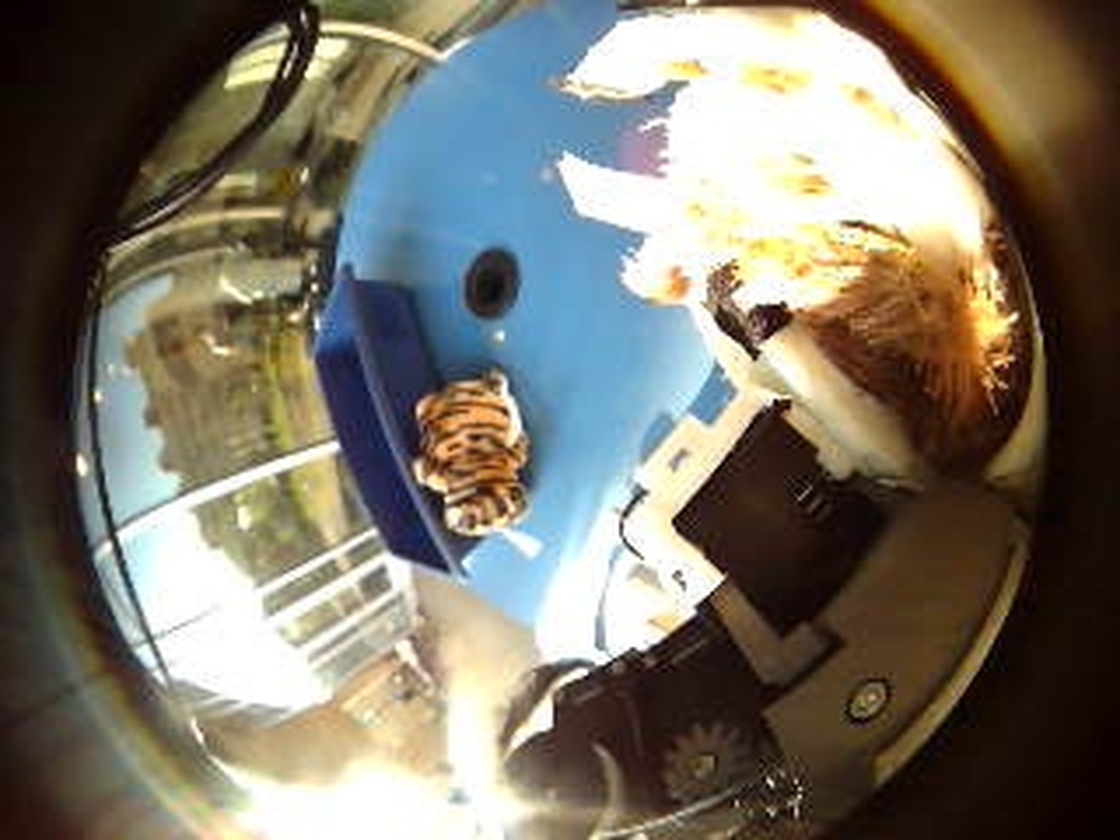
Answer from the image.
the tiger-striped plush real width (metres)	0.102
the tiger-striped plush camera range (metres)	0.232
